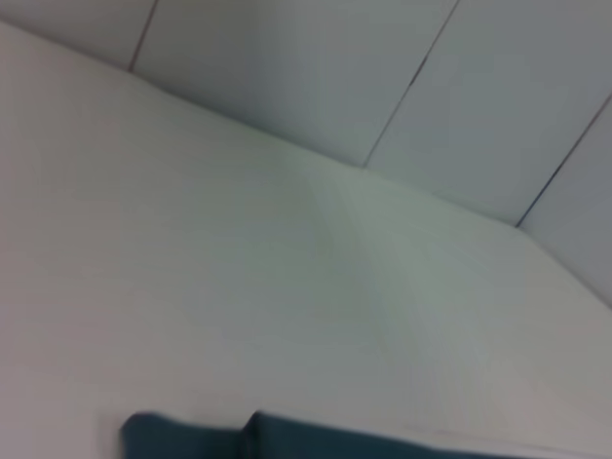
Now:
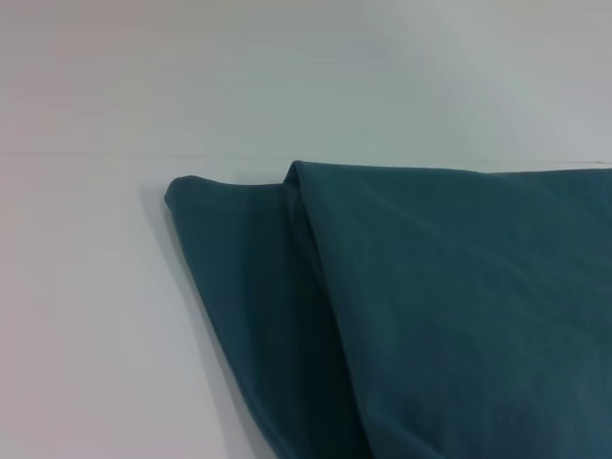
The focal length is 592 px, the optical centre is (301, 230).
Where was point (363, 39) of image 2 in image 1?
[335, 288]
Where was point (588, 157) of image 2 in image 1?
[533, 446]
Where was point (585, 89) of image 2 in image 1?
[533, 371]
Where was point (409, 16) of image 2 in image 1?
[379, 271]
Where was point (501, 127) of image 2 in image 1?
[453, 400]
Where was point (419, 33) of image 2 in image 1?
[386, 290]
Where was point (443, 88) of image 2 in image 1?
[403, 349]
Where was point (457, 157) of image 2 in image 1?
[409, 428]
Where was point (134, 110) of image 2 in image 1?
[106, 331]
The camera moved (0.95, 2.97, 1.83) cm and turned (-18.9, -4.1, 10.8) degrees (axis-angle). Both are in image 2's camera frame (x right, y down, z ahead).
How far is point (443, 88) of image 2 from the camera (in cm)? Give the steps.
Same point in image 1: (403, 349)
Lens distortion: small
With the camera's turn undone = (403, 349) rotated by (18.9, 4.1, -10.8) degrees = (449, 128)
Parallax in y = 128 - 88 = 40 px
Pixels from centre = 128 - 230 = -102 px
Depth = (focal length * move down - pixels from centre * move ahead) / parallax = (592 * 2.97 - (-102) * 1.83) / 40 = (1758.24 - (-186.66)) / 40 = 1944.9 / 40 = 48.6 cm
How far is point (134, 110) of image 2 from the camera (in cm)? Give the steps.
Same point in image 1: (106, 331)
Lens distortion: small
With the camera's turn undone = (106, 331) rotated by (18.9, 4.1, -10.8) degrees = (157, 165)
Parallax in y = 165 - 110 = 55 px
Pixels from centre = 165 - 230 = -65 px
Depth = (focal length * move down - pixels from centre * move ahead) / parallax = (592 * 2.97 - (-65) * 1.83) / 55 = (1758.24 - (-118.95)) / 55 = 1877.19 / 55 = 34.1 cm
